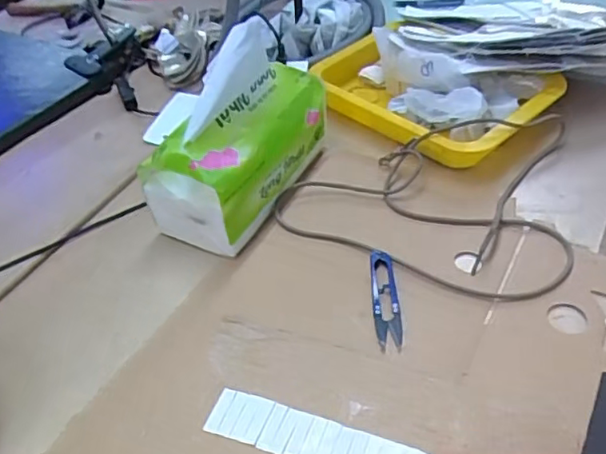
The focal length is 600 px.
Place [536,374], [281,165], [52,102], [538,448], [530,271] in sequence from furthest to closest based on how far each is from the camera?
[52,102] → [281,165] → [530,271] → [536,374] → [538,448]

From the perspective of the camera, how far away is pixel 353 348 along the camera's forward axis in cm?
47.1

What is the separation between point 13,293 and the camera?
540 millimetres

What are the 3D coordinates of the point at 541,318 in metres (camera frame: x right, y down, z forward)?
(0.197, 0.076, 0.492)

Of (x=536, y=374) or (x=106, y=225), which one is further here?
(x=106, y=225)

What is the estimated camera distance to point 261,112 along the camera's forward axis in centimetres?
56.3

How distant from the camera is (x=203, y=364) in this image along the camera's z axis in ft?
1.56

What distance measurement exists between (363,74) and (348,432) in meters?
0.48

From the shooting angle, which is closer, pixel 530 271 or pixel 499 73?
pixel 530 271

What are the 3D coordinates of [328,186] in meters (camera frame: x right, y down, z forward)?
(0.027, -0.041, 0.611)

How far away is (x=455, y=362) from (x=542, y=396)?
0.07 m

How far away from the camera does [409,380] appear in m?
0.45

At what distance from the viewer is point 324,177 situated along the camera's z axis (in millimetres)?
618

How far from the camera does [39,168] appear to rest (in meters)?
0.68

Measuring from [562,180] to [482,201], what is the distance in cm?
8.9

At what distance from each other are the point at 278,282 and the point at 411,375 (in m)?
0.15

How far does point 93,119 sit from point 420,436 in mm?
551

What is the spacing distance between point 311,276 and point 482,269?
6.00 inches

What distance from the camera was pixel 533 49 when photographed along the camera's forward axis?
2.196ft

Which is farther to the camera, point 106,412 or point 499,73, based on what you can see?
point 499,73

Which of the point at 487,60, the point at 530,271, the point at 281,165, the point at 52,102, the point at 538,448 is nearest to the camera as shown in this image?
the point at 538,448

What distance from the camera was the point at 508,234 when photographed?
0.55m

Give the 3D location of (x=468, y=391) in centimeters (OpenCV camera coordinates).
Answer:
(12.2, 12.1, 43.9)
